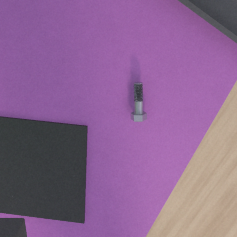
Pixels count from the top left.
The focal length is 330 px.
- Camera distance of the bolt at pixel [138, 104]?
- I'd say 28.0 cm.
- So how far is the tile at pixel [33, 167] from the surface at [162, 127]?
- approx 13.1 cm
- Tell me how far into the scene the tile at pixel [33, 167] sits, measured from the camera.
- Somewhere near 32.4 cm.
- Where along the depth axis is the surface at [131, 161], counting from the camera?
- 31.0 cm or so.
- Length of the straight line joining the surface at [38, 160] and the bolt at pixel [138, 104]?
- Estimated: 11.4 cm.
- Estimate the camera's range to the surface at [162, 127].
- The camera is 29.5 cm from the surface at [162, 127].
- The surface at [148, 203] to the surface at [163, 115], how far?
- roughly 9.1 cm
- How far off is the surface at [163, 115] from whoever took this picture?
- Close to 29.1 cm.
